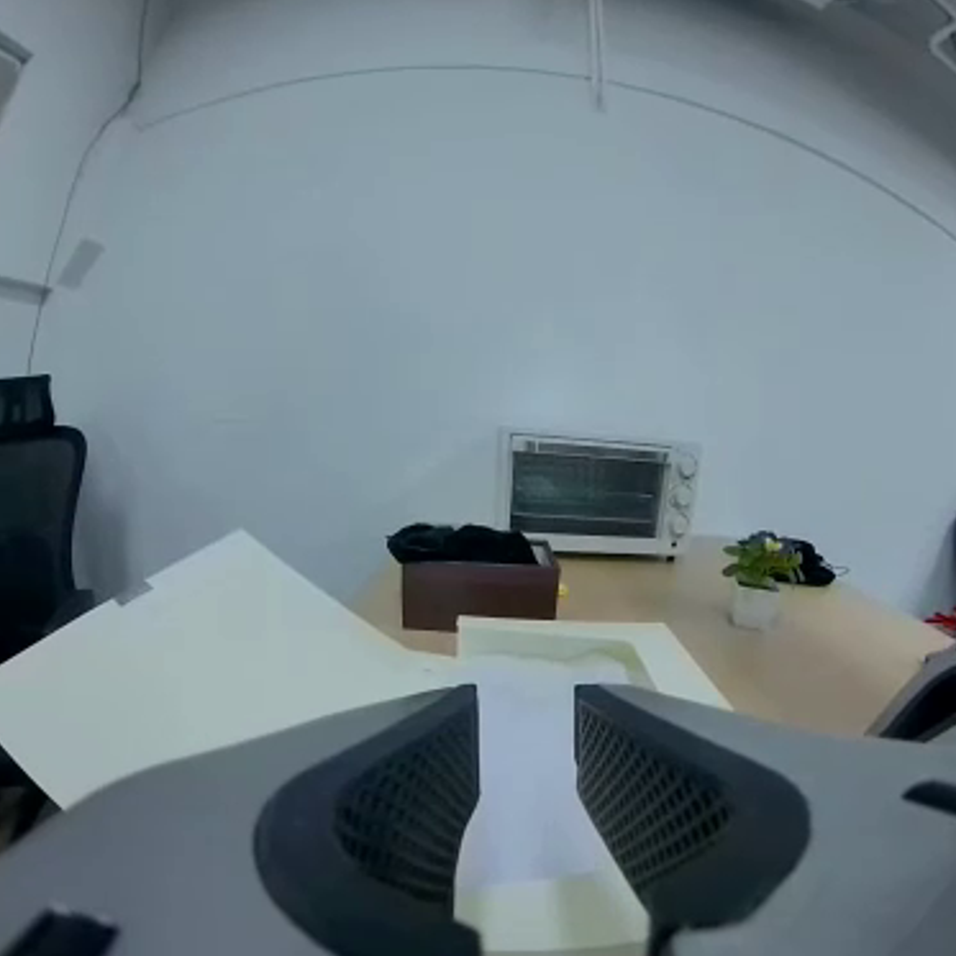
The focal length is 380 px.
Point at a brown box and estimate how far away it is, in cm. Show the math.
Position in the image: (442, 590)
Edge pixels: (403, 600), (558, 579)
Apparent span = sqrt((558 - 403)**2 + (600 - 579)**2) = 156 px
True span ~ 19.6 cm
Depth = focal length * true span / apparent span = 380 * 19.6 / 156 = 47.7 cm
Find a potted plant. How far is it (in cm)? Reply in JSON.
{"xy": [765, 560], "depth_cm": 49.8}
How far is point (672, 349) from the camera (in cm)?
98.0
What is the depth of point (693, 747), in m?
0.07
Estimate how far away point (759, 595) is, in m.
0.50
